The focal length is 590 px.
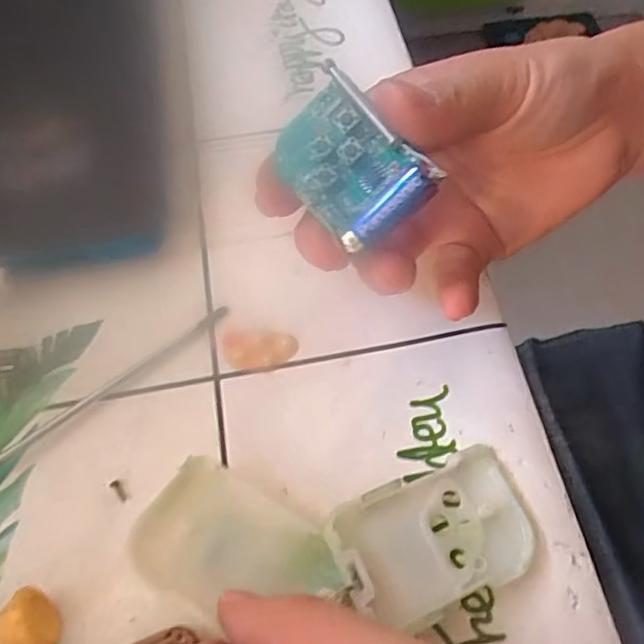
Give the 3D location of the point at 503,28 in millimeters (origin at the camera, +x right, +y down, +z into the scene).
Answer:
(432, -698, 1383)

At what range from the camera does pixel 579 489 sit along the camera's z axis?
344 millimetres

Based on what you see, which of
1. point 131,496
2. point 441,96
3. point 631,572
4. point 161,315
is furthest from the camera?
point 631,572

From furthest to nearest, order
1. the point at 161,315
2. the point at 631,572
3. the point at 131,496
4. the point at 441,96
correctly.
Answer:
1. the point at 631,572
2. the point at 161,315
3. the point at 131,496
4. the point at 441,96

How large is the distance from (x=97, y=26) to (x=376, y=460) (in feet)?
2.125

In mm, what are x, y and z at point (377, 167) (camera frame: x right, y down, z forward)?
(15, -41, 157)

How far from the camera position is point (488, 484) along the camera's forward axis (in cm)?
17.9

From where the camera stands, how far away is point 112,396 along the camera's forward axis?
204mm

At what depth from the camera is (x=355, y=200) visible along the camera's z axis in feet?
0.522

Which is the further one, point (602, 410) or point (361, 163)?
point (602, 410)

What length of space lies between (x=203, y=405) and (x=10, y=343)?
0.074m

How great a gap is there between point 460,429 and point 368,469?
3.3 cm

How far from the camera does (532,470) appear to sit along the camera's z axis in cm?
18.2

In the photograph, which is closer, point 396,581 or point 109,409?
point 396,581

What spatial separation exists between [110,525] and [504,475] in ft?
0.402

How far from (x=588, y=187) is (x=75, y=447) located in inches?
7.65

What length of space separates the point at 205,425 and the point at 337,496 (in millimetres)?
50

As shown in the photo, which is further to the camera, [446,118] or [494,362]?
[494,362]

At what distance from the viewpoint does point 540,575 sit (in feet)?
0.549

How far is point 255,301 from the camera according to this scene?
0.722ft

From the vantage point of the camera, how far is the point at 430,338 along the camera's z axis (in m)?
0.207

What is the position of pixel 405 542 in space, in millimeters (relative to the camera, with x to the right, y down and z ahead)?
(24, 64, 169)

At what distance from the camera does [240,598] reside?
147 mm
